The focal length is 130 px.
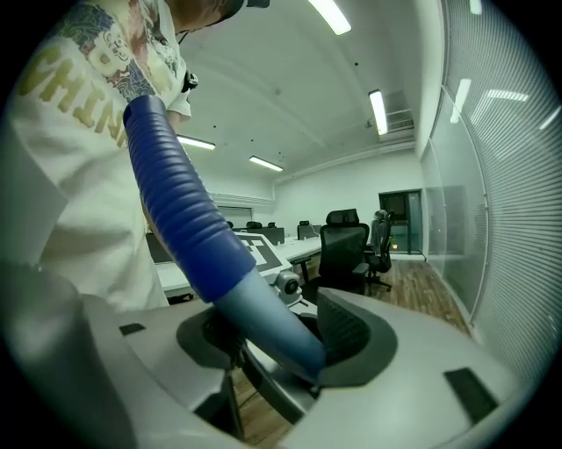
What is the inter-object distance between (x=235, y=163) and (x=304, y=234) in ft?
12.643

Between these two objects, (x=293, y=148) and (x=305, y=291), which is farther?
(x=293, y=148)

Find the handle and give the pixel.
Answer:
(263,321)

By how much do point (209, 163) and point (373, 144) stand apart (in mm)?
5077

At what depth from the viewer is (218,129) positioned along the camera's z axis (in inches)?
109.77

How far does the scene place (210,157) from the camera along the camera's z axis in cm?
379.7

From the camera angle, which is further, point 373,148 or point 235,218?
point 235,218

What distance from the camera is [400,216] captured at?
308.0 centimetres

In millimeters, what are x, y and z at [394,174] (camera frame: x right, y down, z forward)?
(3065, -1374, 2914)

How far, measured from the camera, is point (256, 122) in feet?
9.107

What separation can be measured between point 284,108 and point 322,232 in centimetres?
285.5

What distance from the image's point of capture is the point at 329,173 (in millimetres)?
4188

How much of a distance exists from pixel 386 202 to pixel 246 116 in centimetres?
437.8

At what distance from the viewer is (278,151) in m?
4.141

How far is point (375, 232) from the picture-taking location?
7.930 feet

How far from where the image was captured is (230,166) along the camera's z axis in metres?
4.342

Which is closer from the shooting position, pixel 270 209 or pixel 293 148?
pixel 293 148

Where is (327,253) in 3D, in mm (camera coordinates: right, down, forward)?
(476, 314, 1405)
